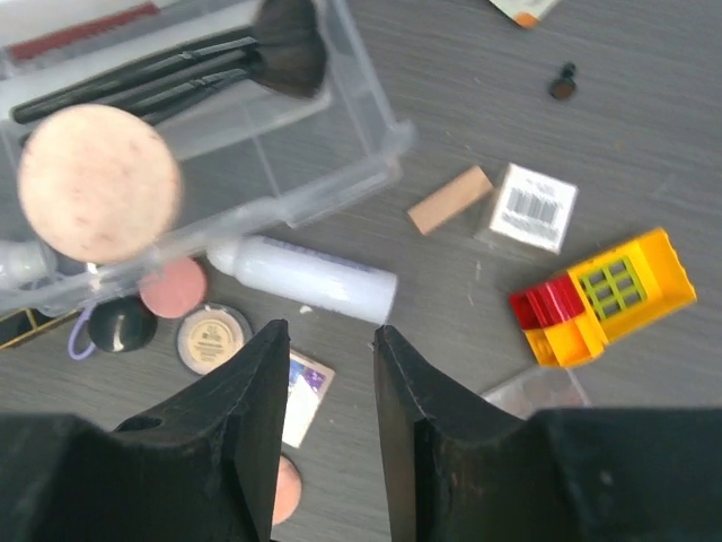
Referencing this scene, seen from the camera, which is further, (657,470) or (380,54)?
(380,54)

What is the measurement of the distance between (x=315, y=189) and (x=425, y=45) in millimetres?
249

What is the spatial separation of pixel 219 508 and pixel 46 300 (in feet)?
0.766

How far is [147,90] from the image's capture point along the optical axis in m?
0.281

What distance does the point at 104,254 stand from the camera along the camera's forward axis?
26.8 cm

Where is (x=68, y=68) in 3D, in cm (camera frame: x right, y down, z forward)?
(-17.1, -11.8, 27.6)

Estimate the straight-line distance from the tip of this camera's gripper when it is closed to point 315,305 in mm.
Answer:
248

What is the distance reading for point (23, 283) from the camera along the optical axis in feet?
0.826

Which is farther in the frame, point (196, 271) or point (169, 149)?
point (196, 271)

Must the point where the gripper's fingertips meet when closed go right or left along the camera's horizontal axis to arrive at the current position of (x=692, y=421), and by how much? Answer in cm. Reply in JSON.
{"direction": "right", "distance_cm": 3.3}

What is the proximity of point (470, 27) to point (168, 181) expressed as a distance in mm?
329

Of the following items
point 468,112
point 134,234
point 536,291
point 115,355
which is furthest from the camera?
point 468,112

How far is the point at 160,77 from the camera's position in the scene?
28.3 centimetres

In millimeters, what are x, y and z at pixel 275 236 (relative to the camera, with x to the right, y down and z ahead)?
(-75, -30, 425)

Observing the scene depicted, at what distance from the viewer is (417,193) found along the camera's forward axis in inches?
17.15

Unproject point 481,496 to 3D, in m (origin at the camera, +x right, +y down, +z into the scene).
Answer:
(0.012, 0.023, 0.051)

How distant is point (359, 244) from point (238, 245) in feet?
0.345

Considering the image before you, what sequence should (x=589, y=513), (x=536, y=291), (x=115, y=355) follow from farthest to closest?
(x=115, y=355), (x=536, y=291), (x=589, y=513)

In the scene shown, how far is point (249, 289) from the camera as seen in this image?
0.419 m

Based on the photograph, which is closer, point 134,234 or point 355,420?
point 134,234

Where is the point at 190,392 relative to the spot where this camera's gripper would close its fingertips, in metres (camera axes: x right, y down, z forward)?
(-0.022, 0.003, -0.059)

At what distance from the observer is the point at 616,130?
45.0cm

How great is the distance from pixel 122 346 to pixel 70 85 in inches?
7.94

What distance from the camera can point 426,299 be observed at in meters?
0.425

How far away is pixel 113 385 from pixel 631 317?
1.456 feet

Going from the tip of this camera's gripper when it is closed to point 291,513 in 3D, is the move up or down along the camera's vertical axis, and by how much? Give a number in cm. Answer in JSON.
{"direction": "down", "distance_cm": 18.0}

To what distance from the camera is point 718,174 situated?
449 mm
